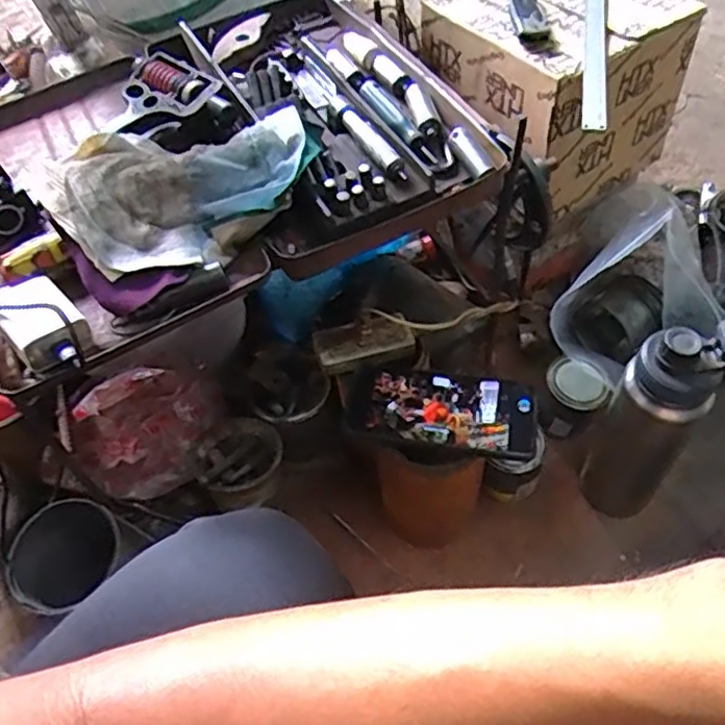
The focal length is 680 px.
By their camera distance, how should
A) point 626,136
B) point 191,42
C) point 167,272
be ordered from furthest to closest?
point 626,136 → point 191,42 → point 167,272

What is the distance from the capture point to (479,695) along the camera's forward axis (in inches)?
8.61

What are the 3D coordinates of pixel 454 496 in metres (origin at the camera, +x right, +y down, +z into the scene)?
(0.094, 0.136, 0.696)

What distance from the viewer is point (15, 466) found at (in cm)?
72.3

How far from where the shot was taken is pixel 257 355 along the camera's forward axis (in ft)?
2.627

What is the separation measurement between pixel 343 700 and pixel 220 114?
0.484 m

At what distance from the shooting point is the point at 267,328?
2.622 feet

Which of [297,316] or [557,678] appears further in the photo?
[297,316]

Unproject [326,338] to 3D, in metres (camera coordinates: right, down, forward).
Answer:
(-0.037, -0.025, 0.695)

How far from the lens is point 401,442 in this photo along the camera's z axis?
59.2 centimetres

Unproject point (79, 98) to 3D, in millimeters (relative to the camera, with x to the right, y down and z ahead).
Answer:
(-289, -270, 691)

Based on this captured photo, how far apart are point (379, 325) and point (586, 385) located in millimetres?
255

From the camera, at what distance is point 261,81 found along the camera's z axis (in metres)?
0.595

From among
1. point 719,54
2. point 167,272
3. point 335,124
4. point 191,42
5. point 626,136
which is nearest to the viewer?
point 167,272

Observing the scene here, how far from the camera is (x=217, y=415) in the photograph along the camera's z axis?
76.5cm

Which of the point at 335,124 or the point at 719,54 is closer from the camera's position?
the point at 335,124

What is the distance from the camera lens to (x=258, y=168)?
506 millimetres

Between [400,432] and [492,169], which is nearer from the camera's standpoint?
[492,169]

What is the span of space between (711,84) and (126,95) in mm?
1039

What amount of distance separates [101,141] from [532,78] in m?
0.402

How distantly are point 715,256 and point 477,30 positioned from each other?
42.4 centimetres

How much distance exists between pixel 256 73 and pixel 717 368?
472 mm

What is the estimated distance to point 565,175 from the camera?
0.727 meters
